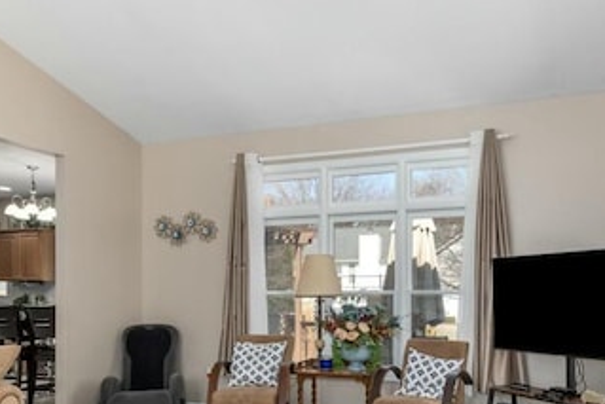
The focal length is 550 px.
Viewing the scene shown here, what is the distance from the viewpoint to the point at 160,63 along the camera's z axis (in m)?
4.94

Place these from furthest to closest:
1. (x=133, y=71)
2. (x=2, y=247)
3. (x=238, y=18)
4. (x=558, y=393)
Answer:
(x=2, y=247), (x=133, y=71), (x=238, y=18), (x=558, y=393)

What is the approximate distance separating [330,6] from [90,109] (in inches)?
109

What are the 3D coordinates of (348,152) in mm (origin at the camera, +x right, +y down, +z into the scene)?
(440, -430, 5255)

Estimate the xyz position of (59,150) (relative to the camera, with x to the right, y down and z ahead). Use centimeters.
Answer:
(-214, -41, 523)

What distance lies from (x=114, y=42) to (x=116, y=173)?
4.92 feet

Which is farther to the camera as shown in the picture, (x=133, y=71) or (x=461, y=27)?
(x=133, y=71)

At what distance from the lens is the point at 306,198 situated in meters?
5.58

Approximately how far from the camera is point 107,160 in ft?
18.9

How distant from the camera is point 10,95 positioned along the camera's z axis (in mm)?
4860

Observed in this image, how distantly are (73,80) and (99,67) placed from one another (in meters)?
0.38

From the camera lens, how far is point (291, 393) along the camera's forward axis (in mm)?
5240

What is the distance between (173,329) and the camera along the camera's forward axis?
5523 millimetres

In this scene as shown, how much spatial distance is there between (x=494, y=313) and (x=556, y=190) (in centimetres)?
116

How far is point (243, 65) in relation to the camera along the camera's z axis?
482 centimetres

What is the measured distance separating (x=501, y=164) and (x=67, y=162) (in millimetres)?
3861

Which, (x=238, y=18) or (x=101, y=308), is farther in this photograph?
(x=101, y=308)

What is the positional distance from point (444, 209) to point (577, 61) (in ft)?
5.14

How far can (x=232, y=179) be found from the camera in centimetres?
573

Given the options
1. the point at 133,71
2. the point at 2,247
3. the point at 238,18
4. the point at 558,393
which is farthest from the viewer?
the point at 2,247

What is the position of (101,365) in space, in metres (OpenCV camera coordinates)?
(-1.93, 1.60, 5.35)

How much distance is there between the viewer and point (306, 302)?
5.45 m

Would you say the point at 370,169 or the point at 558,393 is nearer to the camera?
the point at 558,393
